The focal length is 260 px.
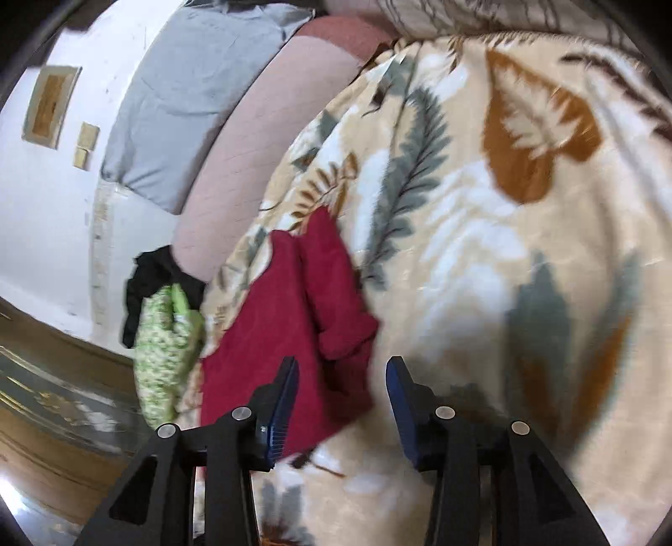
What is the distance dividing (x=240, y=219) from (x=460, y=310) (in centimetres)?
48.8

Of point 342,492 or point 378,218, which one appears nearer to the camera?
point 342,492

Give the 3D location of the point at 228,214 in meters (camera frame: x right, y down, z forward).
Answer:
(-0.232, -0.176, 0.495)

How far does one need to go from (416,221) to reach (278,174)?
13.57 inches

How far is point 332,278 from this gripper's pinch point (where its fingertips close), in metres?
0.095

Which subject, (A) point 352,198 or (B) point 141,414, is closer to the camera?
(A) point 352,198

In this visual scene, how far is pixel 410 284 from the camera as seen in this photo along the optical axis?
0.543 ft

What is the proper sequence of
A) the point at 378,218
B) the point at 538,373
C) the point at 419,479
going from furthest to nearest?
the point at 378,218 → the point at 419,479 → the point at 538,373

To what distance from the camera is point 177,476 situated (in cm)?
5.0

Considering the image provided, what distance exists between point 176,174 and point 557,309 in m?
0.743

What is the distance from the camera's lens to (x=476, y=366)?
0.114 metres

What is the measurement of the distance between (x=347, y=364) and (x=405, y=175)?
6.28 inches

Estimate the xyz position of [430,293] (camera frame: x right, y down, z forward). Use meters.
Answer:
(0.056, -0.002, 0.150)

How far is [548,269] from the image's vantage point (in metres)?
0.093

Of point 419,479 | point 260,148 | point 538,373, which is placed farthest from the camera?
point 260,148

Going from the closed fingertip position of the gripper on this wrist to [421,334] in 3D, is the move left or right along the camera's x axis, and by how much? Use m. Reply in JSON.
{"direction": "right", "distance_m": 0.048}

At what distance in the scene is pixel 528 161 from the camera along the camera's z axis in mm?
106

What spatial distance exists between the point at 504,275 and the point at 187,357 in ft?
2.273

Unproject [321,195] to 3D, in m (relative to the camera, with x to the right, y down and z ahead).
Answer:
(-0.021, -0.137, 0.328)

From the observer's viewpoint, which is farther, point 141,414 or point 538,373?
point 141,414

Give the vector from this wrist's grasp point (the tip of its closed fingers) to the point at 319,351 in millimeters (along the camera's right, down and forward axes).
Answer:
(-15, 2, 56)

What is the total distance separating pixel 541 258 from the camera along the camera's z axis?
0.097m

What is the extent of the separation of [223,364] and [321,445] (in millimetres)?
242

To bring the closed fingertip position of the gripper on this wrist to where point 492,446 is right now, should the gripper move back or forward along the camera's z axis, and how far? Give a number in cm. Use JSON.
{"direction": "back", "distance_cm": 7.0}

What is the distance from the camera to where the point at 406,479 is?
11.8 centimetres

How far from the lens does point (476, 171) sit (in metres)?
0.143

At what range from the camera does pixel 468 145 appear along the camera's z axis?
0.504 ft
